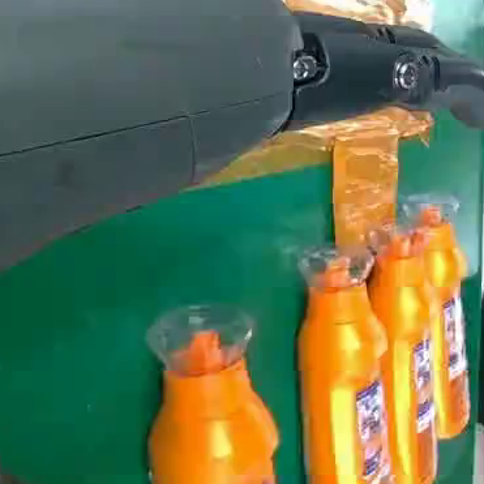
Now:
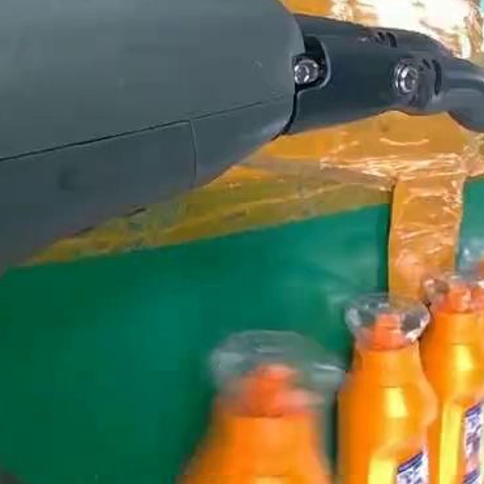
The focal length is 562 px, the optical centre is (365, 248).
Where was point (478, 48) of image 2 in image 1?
[401, 17]
